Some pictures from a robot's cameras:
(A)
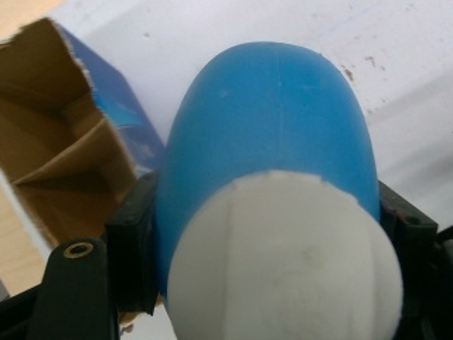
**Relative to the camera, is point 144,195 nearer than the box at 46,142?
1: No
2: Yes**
2: Yes

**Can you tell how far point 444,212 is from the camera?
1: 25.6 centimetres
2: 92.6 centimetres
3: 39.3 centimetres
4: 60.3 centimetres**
3: 39.3 centimetres

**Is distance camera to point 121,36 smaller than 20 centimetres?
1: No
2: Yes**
1: No

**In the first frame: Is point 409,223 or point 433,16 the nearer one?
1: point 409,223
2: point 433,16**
1: point 409,223

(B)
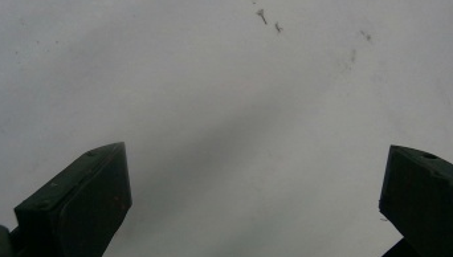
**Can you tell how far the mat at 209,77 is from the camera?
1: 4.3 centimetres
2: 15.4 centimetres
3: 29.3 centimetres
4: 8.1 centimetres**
2: 15.4 centimetres

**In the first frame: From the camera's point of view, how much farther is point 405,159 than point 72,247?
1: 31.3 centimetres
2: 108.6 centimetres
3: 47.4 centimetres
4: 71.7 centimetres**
1: 31.3 centimetres

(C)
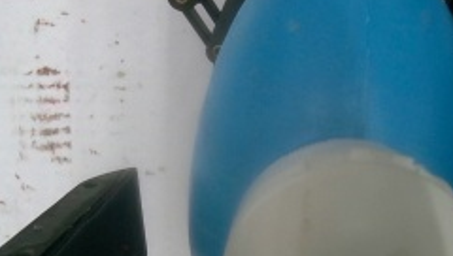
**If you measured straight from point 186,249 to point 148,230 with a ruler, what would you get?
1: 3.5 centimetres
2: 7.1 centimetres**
1: 3.5 centimetres

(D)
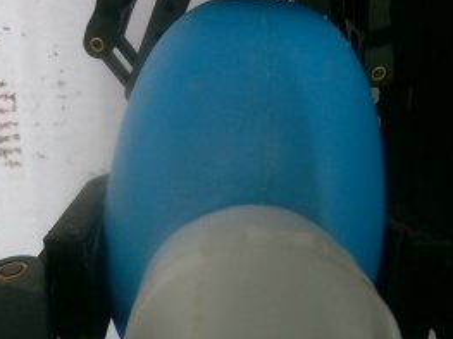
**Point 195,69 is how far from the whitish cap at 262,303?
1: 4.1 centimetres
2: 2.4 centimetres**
1: 4.1 centimetres

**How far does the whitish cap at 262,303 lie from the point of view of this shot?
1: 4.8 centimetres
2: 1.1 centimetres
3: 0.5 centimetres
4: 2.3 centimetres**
1: 4.8 centimetres

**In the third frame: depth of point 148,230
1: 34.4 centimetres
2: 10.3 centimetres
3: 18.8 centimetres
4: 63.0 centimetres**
1: 34.4 centimetres

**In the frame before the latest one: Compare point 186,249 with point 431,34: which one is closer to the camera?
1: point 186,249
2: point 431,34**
2: point 431,34

